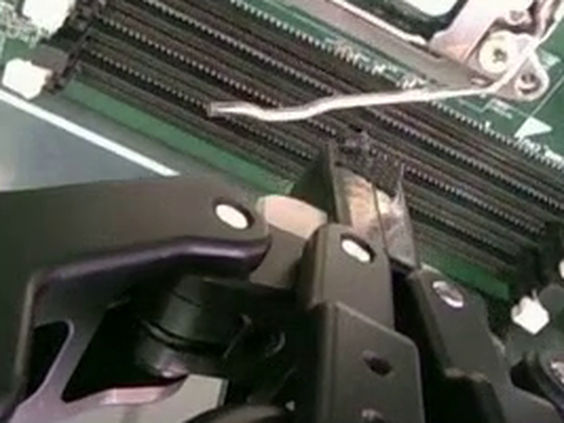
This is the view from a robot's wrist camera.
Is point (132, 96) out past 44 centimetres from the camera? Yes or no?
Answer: no
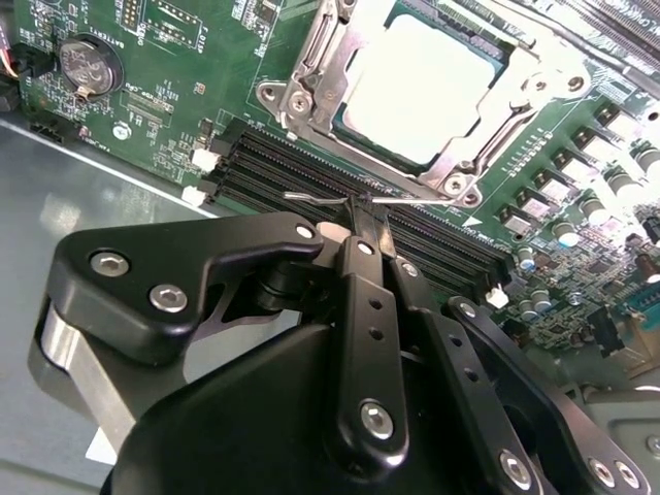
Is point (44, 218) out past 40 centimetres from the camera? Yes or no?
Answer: no
